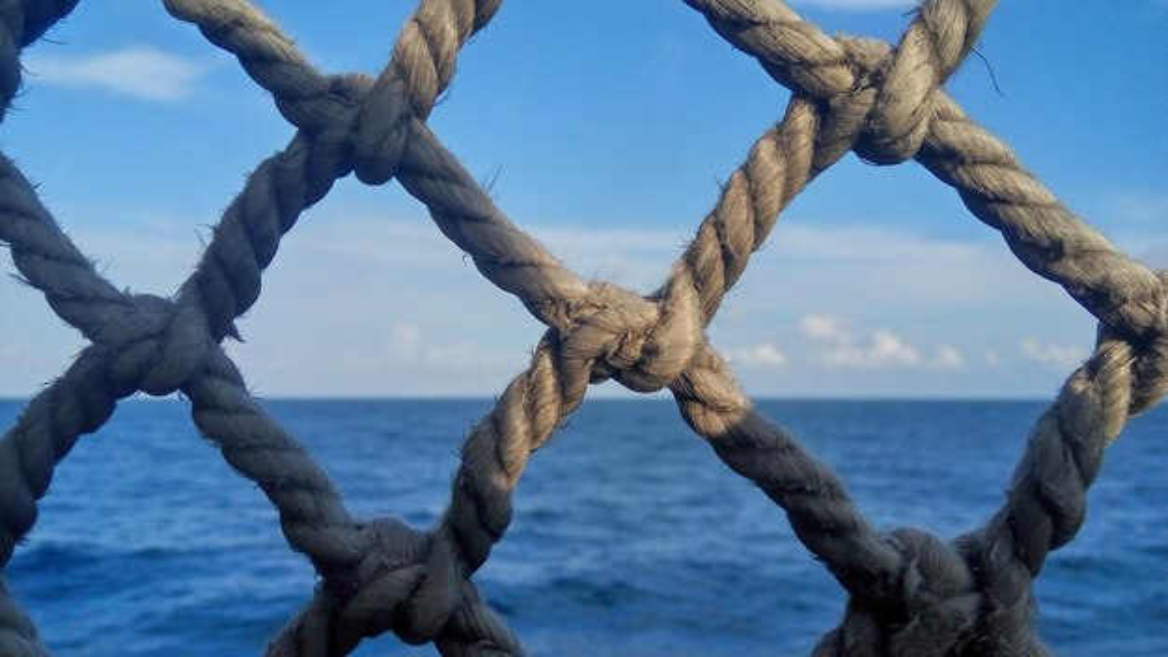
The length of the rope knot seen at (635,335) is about 5.0 centimetres.
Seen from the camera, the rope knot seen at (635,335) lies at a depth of 57.4 centimetres.
